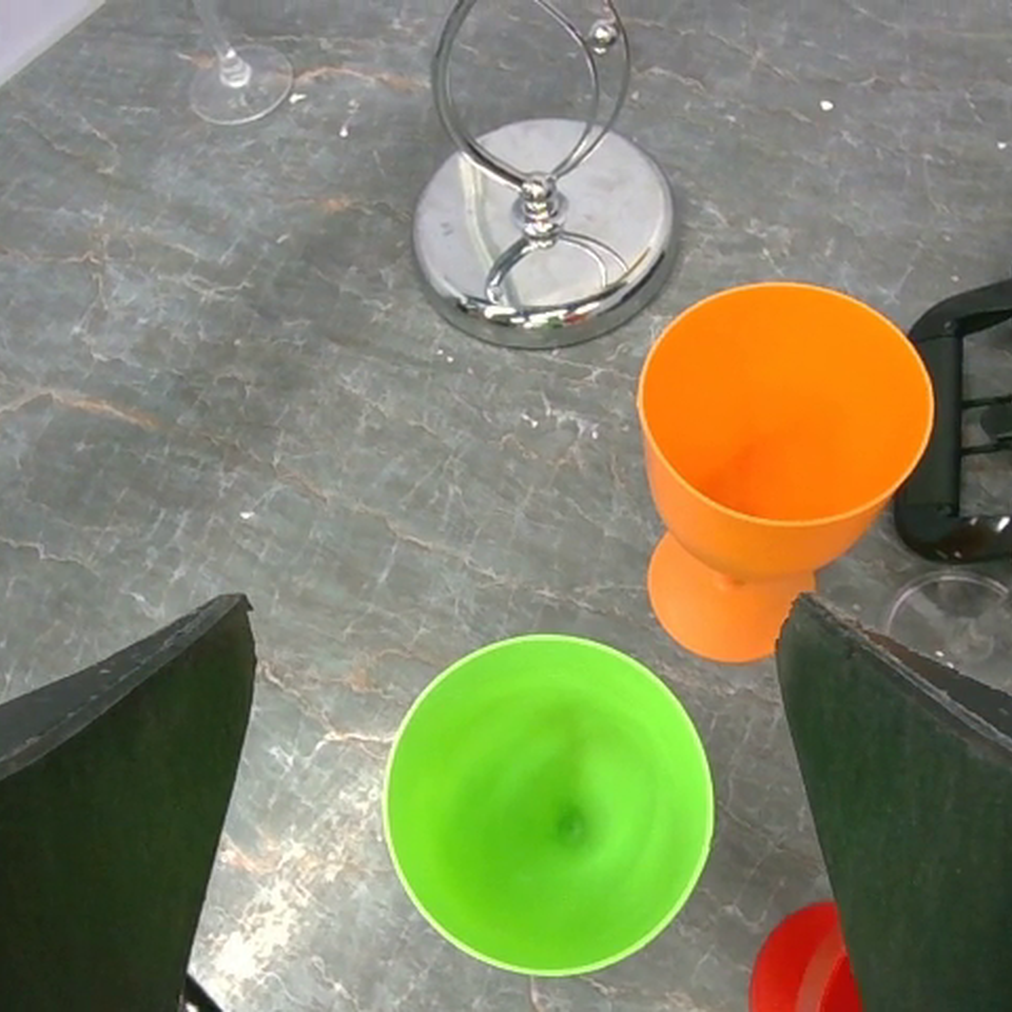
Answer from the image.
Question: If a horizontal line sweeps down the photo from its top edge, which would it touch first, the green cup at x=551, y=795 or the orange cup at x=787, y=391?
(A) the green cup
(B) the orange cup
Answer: B

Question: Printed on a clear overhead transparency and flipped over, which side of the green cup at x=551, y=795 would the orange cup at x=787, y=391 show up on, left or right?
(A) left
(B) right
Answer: A

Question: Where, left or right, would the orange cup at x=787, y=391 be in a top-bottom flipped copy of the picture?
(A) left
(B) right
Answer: B

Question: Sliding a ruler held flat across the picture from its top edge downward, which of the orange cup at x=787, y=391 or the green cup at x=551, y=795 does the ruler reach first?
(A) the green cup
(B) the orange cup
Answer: B

